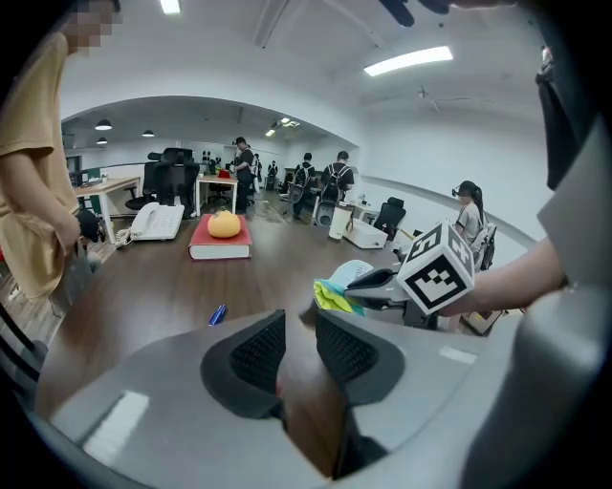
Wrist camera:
I'd like the distance from the camera to the surface at x=226, y=237. (in inches) Tell me briefly. I'd say 15.7 inches.
Tell me how far into the scene the surface at x=389, y=232 sits, measured from the camera. (in inches) Tell me briefly. It's about 100.4 inches away.
Guess how far the surface at x=268, y=325 is from the lens. (in inches) Tell me briefly. Somewhere near 3.4 inches.
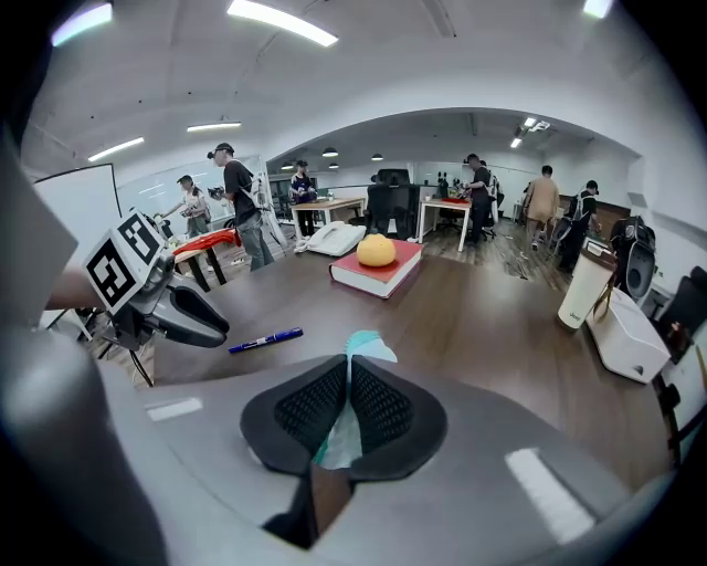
I'd like the distance from the camera to the surface at x=458, y=155. (in inches) Tell me briefly. I'd say 154.9 inches.
Tell me how far into the scene the surface at x=249, y=147 sits, measured from the camera. (in inches) Tell me briefly. It's about 143.9 inches away.
Guess how far the surface at x=320, y=177 is from the lens. (in inches) Tell me briefly. Somewhere near 209.4 inches.
